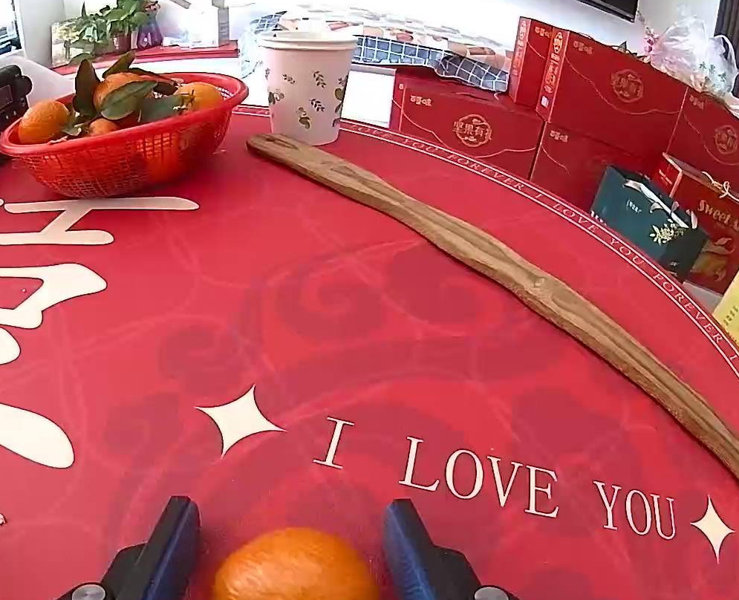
what's the real distance the spot at pixel (118, 526) to the spot at pixel (432, 117)
A) 24.4 in
B) 50.8 in
C) 16.9 in
D) 35.2 in
-> B) 50.8 in
distance camera the spot at pixel (581, 589)
A) 8.1 in
B) 4.3 in
C) 15.1 in
D) 2.3 in
-> B) 4.3 in
Is it the spot at pixel (269, 486) or the spot at pixel (180, 206) that's farther from the camera?
A) the spot at pixel (269, 486)
B) the spot at pixel (180, 206)
-> B) the spot at pixel (180, 206)
Distance from camera to the spot at pixel (475, 523) minus distance to the spot at pixel (118, 526): what is it?
A) 1.8 in
B) 1.2 in
C) 2.6 in
D) 0.8 in
-> D) 0.8 in
